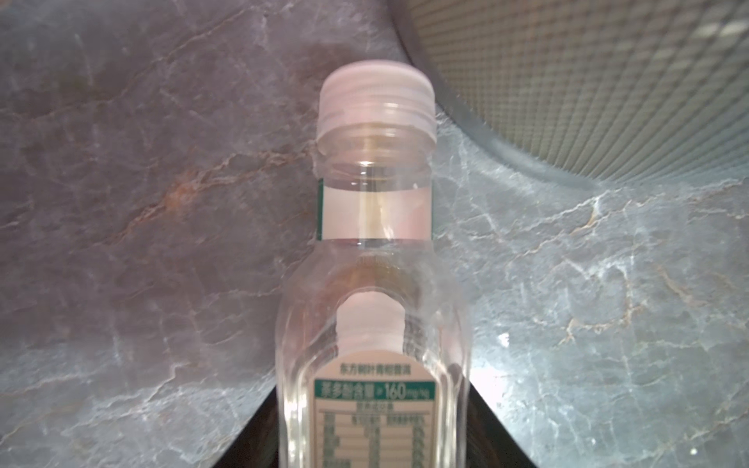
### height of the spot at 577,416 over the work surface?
About 0.0 centimetres.

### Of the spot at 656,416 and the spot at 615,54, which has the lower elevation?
The spot at 656,416.

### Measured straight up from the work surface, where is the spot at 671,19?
About 7.4 centimetres.

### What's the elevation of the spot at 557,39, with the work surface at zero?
About 5.7 centimetres.

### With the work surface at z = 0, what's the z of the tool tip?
About 3.0 centimetres.

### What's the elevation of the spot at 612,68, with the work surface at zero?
About 6.1 centimetres.

